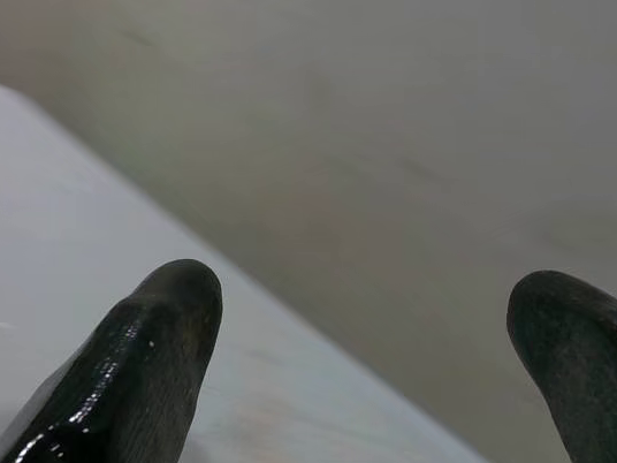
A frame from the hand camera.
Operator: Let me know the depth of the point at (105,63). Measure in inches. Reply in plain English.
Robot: From the lens, the point at (105,63) is about 37 in away.
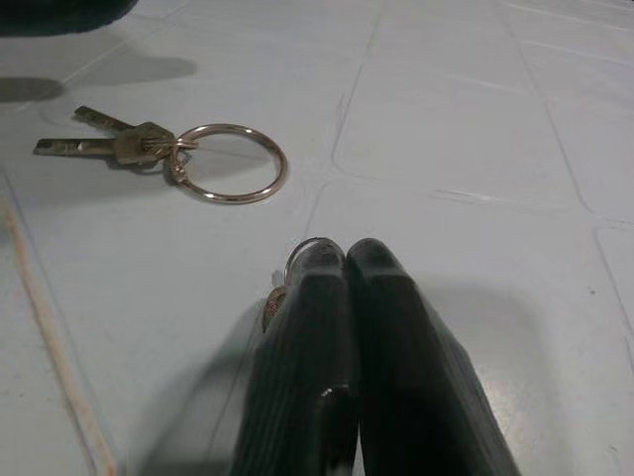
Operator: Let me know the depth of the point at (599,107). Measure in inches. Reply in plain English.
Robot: From the lens, the point at (599,107) is about 9 in away.
